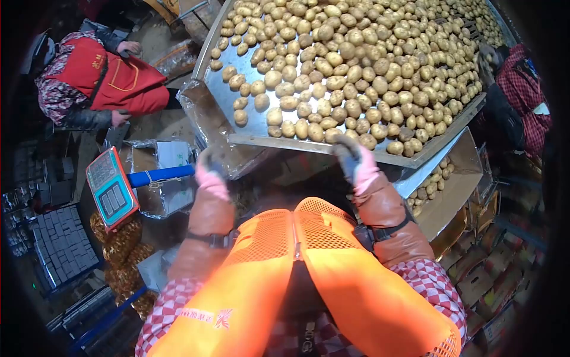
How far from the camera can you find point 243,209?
1.35 meters

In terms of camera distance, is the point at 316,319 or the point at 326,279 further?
the point at 326,279

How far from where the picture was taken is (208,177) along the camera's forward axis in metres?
0.40

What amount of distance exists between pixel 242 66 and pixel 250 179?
871 millimetres

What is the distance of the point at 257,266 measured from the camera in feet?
0.76

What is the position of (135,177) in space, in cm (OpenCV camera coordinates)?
(-53.5, 1.8, 52.9)

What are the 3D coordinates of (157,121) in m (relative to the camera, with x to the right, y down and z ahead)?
(-1.123, -0.468, 1.369)

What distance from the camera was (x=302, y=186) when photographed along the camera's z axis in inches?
50.66

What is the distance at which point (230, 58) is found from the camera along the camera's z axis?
51.9 cm

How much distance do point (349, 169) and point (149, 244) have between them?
2.25 metres

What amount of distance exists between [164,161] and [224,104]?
1.735ft

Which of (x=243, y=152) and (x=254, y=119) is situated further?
(x=243, y=152)

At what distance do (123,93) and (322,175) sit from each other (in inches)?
54.23

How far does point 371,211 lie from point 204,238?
37.1cm

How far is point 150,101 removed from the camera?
2.732ft

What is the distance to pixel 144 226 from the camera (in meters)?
1.52

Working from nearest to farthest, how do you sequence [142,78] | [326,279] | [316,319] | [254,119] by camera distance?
[316,319], [326,279], [254,119], [142,78]

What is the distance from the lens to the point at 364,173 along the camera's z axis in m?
0.35

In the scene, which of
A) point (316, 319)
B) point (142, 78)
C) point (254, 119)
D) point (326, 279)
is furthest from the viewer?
point (142, 78)

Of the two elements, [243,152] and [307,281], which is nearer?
[307,281]

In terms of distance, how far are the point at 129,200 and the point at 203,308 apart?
1.509 ft

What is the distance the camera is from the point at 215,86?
1.789ft

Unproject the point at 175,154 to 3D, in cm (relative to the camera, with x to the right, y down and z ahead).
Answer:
(-58.4, -9.9, 90.6)
